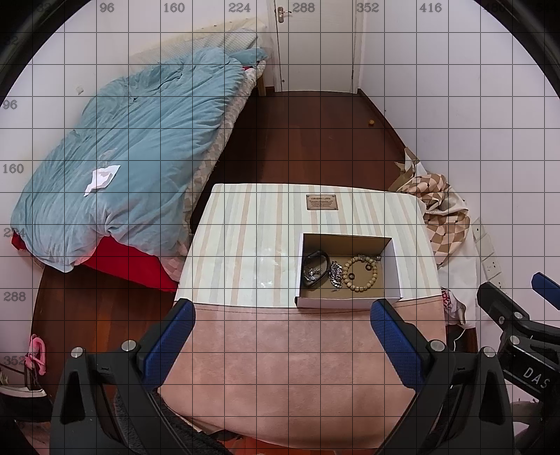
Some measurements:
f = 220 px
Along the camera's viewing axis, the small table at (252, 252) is 18 inches out.
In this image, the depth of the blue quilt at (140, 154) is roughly 17 inches.
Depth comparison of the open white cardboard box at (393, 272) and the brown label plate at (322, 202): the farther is the brown label plate.
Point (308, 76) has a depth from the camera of 72 inches.
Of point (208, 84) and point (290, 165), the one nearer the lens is point (208, 84).
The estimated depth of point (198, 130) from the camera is 23 inches.
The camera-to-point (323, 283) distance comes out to 16 inches.
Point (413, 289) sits 15 inches from the camera.
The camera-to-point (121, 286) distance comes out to 35 inches.
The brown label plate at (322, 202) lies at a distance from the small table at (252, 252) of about 8 inches.
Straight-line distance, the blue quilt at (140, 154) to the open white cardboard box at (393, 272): 25 inches.
